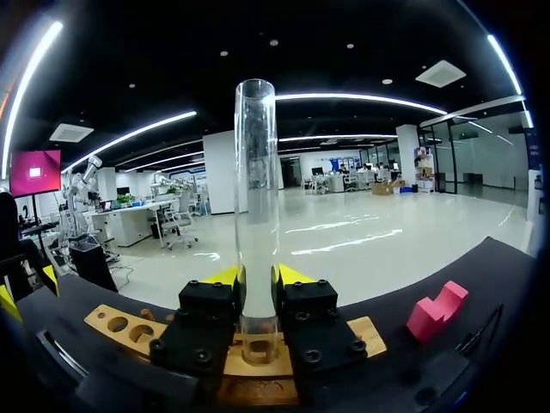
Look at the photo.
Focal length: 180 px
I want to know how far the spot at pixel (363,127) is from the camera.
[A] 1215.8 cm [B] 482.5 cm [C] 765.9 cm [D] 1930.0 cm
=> [B] 482.5 cm
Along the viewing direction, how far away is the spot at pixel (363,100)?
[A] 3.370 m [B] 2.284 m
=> [A] 3.370 m
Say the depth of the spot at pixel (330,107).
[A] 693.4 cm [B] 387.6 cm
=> [B] 387.6 cm
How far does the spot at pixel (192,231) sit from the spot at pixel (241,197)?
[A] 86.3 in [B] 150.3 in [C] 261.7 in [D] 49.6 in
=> [B] 150.3 in
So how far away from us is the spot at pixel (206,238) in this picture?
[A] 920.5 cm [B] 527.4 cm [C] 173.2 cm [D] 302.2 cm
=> [D] 302.2 cm
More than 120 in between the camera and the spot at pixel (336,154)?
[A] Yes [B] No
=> [A] Yes
